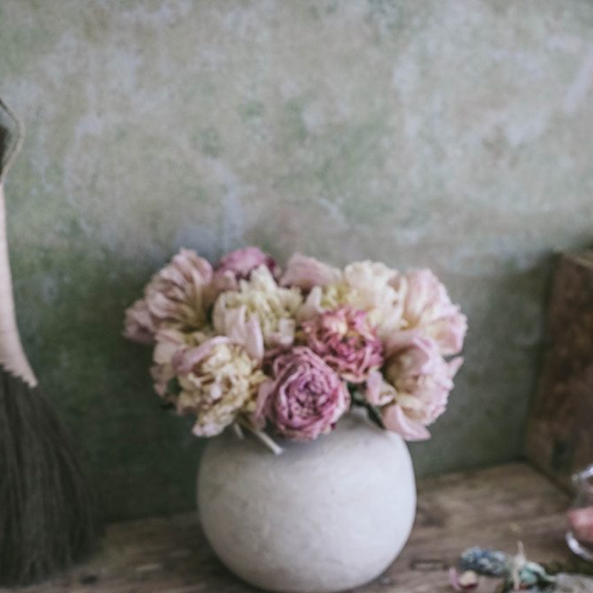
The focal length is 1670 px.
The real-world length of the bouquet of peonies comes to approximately 25 centimetres.
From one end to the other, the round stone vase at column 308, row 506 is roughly 16 centimetres.
